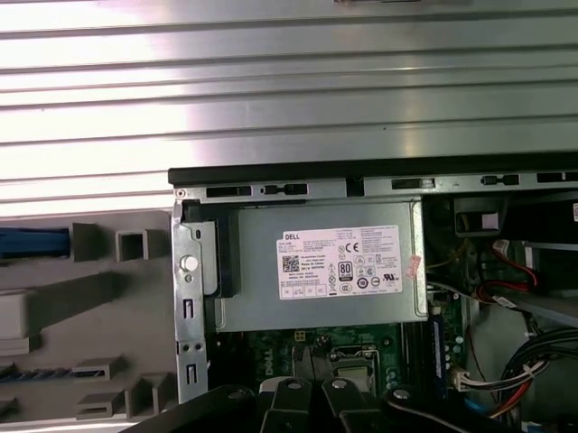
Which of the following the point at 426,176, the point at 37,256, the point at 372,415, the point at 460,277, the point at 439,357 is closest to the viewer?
the point at 372,415

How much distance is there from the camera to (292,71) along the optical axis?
386 mm

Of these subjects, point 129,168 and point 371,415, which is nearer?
point 371,415

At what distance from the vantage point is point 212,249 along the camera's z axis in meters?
0.210

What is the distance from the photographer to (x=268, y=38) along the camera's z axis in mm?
386

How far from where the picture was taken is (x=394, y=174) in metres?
0.214

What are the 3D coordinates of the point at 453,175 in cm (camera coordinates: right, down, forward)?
(10.0, -2.8, 21.7)

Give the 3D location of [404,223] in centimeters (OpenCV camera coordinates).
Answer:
(7.2, 0.2, 22.4)

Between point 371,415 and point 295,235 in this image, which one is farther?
point 295,235

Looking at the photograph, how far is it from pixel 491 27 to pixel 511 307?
1.002 ft

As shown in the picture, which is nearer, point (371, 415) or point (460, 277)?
point (371, 415)

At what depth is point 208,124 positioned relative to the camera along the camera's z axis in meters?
0.383

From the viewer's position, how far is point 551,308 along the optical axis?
10.44 inches

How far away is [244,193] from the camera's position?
21.4cm

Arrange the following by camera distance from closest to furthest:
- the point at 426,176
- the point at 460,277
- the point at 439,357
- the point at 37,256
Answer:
the point at 426,176, the point at 37,256, the point at 439,357, the point at 460,277

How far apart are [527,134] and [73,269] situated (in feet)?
1.665

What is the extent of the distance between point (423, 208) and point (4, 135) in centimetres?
42.7

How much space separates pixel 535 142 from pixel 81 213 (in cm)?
49.7

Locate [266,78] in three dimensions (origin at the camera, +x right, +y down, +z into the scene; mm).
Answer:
(-24, -153, 385)

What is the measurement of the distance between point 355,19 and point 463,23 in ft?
0.396

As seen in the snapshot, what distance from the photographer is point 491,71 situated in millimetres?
390

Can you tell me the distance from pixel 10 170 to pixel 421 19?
1.557 ft

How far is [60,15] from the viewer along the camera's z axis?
382 mm
